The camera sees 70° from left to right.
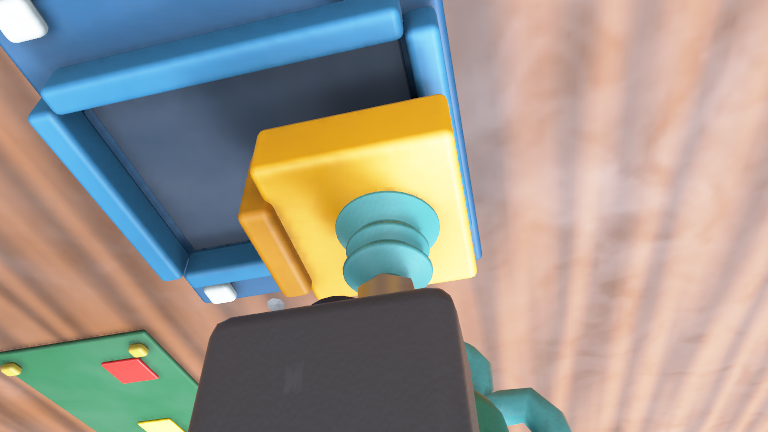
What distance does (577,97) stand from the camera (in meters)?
0.184

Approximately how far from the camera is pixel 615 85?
0.595 feet

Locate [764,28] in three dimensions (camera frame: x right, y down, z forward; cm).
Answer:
(11.6, -5.7, 16.8)

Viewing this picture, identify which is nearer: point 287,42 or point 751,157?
point 287,42

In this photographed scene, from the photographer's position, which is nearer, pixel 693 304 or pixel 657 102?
pixel 657 102

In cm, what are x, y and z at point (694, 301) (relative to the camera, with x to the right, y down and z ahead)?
(15.3, 4.2, 27.0)

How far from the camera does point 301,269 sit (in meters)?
0.138

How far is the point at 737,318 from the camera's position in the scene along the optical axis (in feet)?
0.925

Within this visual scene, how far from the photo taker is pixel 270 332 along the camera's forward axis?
6.7cm

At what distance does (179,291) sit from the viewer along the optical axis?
25.6cm

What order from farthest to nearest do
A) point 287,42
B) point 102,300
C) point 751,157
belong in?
point 102,300 → point 751,157 → point 287,42

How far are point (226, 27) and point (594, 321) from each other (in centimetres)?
23.0

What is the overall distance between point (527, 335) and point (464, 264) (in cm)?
16.5

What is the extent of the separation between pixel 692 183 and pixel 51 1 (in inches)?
8.60

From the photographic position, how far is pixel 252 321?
0.069m

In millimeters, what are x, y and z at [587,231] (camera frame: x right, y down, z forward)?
(86, 7, 232)

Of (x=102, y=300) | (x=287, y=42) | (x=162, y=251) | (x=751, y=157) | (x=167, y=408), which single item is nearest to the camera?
(x=287, y=42)

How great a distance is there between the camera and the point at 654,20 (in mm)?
165

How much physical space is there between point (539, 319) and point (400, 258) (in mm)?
184

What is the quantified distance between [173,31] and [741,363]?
0.339 m

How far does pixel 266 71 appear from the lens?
14.2 cm

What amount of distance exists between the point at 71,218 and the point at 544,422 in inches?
7.96

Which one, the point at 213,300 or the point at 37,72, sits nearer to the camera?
the point at 37,72
